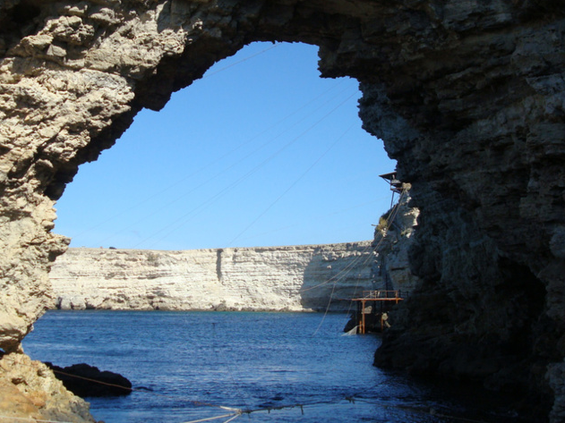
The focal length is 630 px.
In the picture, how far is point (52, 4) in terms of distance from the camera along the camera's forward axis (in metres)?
12.0

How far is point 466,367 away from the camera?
21128mm

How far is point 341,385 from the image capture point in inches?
842

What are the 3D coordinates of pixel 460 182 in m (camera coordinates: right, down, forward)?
(3.98, -0.65, 14.55)

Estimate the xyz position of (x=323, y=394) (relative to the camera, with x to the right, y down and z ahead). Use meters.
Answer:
(1.23, 5.56, 19.59)

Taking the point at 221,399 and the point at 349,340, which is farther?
the point at 349,340

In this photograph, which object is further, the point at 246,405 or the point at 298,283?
the point at 298,283

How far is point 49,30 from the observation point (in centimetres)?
1174

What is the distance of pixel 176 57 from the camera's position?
42.6 ft

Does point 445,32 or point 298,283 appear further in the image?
point 298,283

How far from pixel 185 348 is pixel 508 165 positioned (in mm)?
26089

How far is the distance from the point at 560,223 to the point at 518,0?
4.21 meters

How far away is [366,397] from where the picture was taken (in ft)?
62.6

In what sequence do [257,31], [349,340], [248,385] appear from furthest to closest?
1. [349,340]
2. [248,385]
3. [257,31]

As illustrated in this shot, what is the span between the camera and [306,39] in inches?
581

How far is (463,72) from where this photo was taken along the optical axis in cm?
1323

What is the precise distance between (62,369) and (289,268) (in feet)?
200

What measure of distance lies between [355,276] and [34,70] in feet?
217

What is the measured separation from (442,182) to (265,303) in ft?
214

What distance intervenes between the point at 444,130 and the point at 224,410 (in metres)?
8.86

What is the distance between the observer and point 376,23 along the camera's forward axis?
1347 cm

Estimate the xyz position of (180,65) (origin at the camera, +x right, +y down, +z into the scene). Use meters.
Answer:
(-2.26, -3.23, 13.81)

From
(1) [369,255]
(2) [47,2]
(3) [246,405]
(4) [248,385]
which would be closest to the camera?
(2) [47,2]
